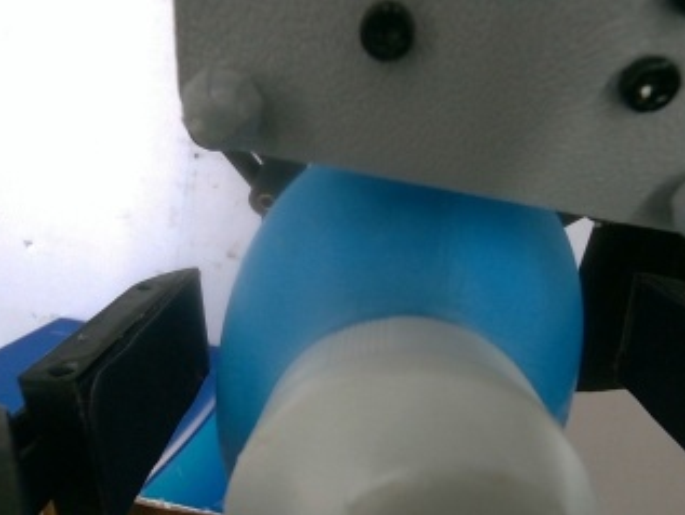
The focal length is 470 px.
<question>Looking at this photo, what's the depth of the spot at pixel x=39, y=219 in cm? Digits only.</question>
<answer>35.9</answer>
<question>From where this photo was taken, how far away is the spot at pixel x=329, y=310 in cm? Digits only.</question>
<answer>7.2</answer>
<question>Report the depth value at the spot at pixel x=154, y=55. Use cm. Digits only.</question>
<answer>32.5</answer>
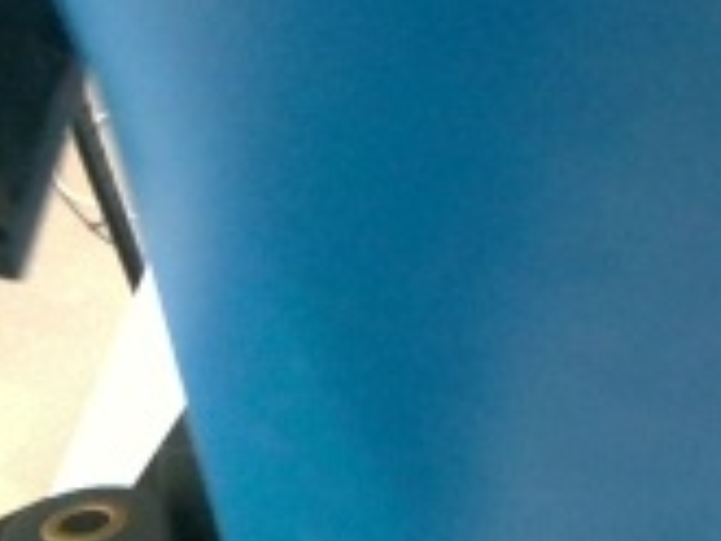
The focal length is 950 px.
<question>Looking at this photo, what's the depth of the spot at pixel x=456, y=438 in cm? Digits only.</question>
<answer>5.1</answer>
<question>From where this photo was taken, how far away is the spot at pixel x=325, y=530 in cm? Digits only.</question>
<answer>6.0</answer>
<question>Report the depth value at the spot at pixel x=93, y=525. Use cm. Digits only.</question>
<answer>8.3</answer>
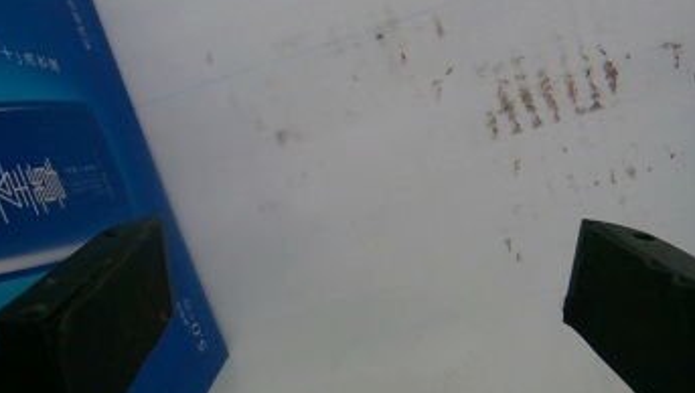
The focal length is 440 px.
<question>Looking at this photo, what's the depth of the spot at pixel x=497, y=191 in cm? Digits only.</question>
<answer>25.3</answer>
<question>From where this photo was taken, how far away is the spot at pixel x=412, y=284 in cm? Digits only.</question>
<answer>26.2</answer>
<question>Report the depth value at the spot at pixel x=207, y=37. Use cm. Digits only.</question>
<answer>23.8</answer>
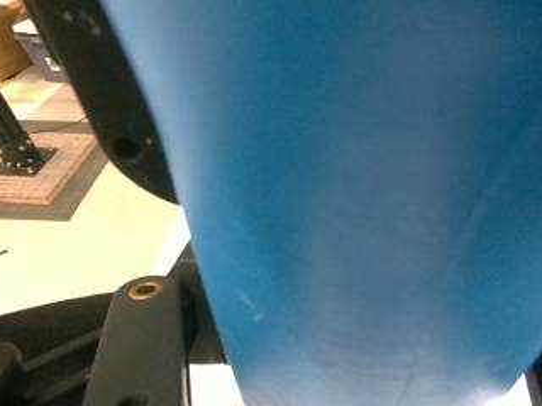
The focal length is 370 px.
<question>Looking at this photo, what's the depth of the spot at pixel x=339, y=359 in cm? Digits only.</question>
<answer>6.7</answer>
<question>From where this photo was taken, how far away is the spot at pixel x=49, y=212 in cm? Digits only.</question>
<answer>123.5</answer>
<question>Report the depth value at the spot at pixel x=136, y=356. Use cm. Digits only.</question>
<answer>6.5</answer>
